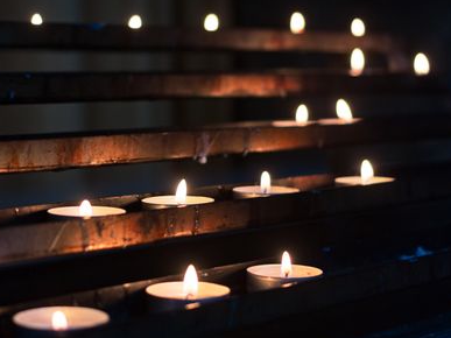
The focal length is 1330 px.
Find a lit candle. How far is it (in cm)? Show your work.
Location: (61, 318)
Edge pixels: (13, 319), (108, 317)
Size in the image = √((108 - 13)² + (319 - 317)²) = 95 px
Physical size ≈ 3.8 cm
Distance from the camera = focal length × physical size / size in the image = 1330 × 3.8 / 95 = 53.2 cm
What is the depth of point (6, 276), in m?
0.55
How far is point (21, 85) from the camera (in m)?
0.66
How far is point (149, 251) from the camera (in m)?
0.58
